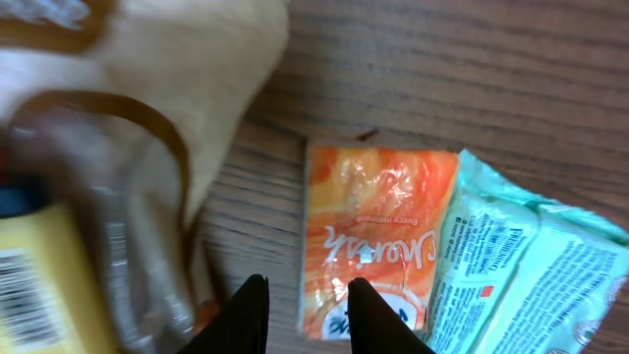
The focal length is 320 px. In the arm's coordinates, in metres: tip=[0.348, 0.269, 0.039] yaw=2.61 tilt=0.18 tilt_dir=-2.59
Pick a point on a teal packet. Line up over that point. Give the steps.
Teal packet: pixel (532, 265)
Where the gripper would land: (306, 255)
Error right in the image ≈ 0.083 m
Error up in the image ≈ -0.003 m
Image right, in the arm's axes = (cos(yaw), sin(yaw)) = (cos(2.61), sin(2.61)) = (-0.862, 0.507)
Image up, in the arm's axes = (-sin(yaw), cos(yaw)) = (-0.507, -0.862)
Move = error right × image right + error up × image up = 0.083 × (-0.862, 0.507) + (-0.003) × (-0.507, -0.862) = (-0.070, 0.045) m
New position = tip + move = (0.348, 0.269) + (-0.070, 0.045) = (0.278, 0.314) m
Distance to move = √((-0.070)² + 0.045²) = 0.083 m
Lined up to begin with (within 0.02 m)? 0.083 ≥ 0.02, so no
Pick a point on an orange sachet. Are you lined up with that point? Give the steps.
Orange sachet: pixel (378, 236)
Where the gripper would land: (306, 255)
Error right in the image ≈ 0.026 m
Error up in the image ≈ 0.007 m
Image right, in the arm's axes = (cos(yaw), sin(yaw)) = (cos(2.61), sin(2.61)) = (-0.862, 0.507)
Image up, in the arm's axes = (-sin(yaw), cos(yaw)) = (-0.507, -0.862)
Move = error right × image right + error up × image up = 0.026 × (-0.862, 0.507) + 0.007 × (-0.507, -0.862) = (-0.026, 0.007) m
New position = tip + move = (0.348, 0.269) + (-0.026, 0.007) = (0.322, 0.276) m
Distance to move = √((-0.026)² + 0.007²) = 0.027 m
Lined up (within 0.02 m)? 0.027 ≥ 0.02, so no
